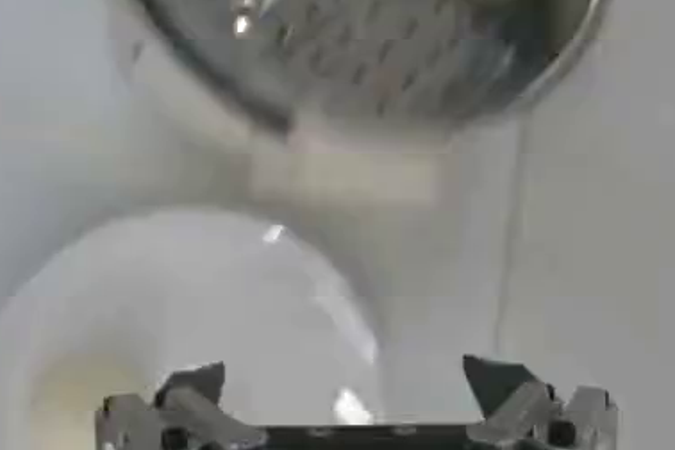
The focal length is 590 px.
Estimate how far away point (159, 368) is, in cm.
43.7
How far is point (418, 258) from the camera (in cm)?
52.8
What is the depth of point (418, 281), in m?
0.527
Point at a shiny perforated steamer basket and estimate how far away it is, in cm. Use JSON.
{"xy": [306, 41], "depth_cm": 33.7}
